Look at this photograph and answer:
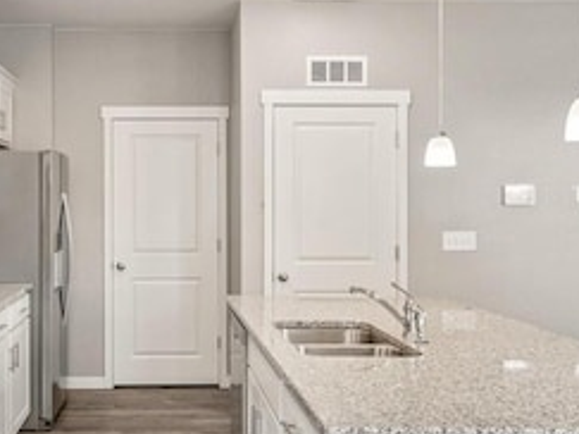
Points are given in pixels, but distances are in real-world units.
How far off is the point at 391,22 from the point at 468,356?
10.3 feet

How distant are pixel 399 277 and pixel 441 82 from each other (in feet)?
4.20

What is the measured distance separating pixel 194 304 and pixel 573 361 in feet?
12.0

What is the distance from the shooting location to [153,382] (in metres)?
5.88

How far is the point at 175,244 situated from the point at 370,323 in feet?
9.16

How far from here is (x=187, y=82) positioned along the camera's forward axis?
5.89 metres

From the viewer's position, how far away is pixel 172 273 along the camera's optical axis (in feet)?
19.4

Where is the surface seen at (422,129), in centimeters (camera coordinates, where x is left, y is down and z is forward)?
(-82, -56, 542)

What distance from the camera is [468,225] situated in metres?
5.47

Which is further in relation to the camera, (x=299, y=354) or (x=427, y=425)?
(x=299, y=354)

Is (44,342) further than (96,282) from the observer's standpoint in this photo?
No

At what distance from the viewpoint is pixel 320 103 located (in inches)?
207

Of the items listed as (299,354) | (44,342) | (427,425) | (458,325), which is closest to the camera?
(427,425)

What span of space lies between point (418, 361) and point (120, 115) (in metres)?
3.77

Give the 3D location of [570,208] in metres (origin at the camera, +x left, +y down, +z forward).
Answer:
(-1.76, -0.06, 5.62)

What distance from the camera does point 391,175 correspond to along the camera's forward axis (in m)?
5.37

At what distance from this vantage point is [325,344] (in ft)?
11.1

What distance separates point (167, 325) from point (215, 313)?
366 mm

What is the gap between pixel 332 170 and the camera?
529 centimetres

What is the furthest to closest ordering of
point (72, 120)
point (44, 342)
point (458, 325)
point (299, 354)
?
point (72, 120)
point (44, 342)
point (458, 325)
point (299, 354)

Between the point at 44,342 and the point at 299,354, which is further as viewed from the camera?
the point at 44,342

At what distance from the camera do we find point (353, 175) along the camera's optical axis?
532 centimetres

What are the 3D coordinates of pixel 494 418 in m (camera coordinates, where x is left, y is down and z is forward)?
(-0.45, 0.46, 1.94)
